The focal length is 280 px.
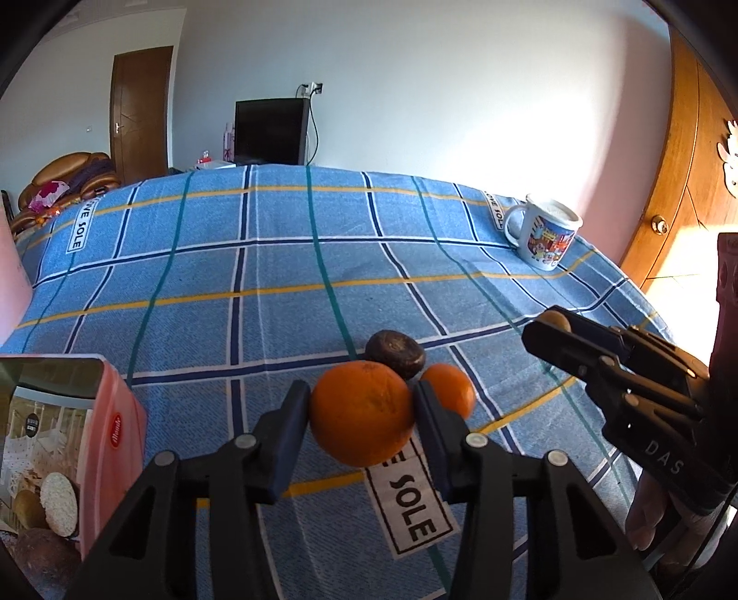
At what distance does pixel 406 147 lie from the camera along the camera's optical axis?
1.137 m

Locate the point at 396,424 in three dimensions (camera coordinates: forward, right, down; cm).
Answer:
(10.3, 1.4, 4.2)

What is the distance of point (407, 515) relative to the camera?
11.2cm

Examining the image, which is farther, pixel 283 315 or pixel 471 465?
pixel 283 315

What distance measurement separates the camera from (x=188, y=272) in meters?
0.226

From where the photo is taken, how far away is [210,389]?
146 millimetres

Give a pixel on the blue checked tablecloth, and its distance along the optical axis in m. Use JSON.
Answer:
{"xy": [276, 276], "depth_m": 0.239}

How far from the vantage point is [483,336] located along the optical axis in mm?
221

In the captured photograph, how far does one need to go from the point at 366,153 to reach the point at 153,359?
1.429m

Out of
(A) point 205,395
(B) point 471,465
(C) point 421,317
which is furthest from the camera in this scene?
(C) point 421,317

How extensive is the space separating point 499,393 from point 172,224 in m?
0.352

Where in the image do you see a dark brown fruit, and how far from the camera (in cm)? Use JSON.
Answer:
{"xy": [396, 354], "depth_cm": 16.3}

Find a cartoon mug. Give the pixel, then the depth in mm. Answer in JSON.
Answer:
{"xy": [544, 237], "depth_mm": 333}

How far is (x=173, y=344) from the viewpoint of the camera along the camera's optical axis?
0.533 ft

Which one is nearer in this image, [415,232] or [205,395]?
[205,395]

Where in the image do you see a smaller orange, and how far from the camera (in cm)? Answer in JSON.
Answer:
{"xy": [449, 387], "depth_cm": 14.4}

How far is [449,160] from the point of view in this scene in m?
1.050

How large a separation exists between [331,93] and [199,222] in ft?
4.782

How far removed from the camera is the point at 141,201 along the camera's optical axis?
24.3 cm

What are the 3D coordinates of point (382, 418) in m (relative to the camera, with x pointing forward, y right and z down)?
(0.101, 0.008, 0.039)

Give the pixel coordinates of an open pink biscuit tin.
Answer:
[69, 443]

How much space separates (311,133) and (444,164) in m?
0.816
